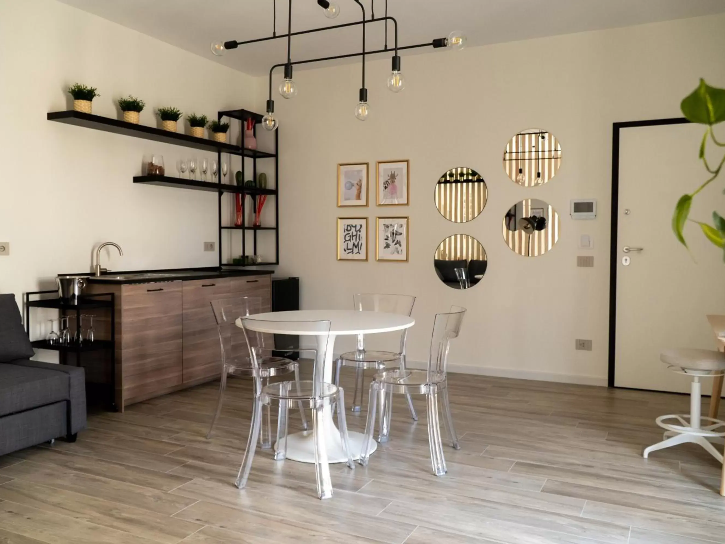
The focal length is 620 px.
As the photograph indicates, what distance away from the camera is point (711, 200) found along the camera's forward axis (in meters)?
4.98

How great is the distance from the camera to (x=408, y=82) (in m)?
6.06

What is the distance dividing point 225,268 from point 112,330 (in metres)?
2.25

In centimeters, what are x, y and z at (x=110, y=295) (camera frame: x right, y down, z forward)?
(-181, 17, 447)

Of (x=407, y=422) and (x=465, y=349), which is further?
(x=465, y=349)

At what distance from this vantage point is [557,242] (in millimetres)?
5513

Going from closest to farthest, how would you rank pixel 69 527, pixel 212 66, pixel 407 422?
pixel 69 527, pixel 407 422, pixel 212 66

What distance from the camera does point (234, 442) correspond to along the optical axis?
3.82 m

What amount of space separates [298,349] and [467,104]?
11.0 ft

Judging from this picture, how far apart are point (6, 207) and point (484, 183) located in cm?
389

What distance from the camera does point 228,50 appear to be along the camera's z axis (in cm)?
558

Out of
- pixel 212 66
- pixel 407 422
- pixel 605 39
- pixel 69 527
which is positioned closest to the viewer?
pixel 69 527

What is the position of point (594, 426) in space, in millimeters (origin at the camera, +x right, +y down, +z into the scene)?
(1558, 1038, 4192)

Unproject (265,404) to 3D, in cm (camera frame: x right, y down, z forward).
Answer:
(-50, 68, 322)

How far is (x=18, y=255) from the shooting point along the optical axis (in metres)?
4.37

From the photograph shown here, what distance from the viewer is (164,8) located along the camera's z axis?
15.9 feet

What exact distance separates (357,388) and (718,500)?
234 cm

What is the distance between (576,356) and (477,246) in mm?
1312

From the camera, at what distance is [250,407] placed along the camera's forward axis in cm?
467

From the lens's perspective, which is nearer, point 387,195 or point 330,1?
point 330,1

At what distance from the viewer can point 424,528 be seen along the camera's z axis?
269 centimetres

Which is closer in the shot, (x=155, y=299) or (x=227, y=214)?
(x=155, y=299)

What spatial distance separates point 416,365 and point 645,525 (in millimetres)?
3508
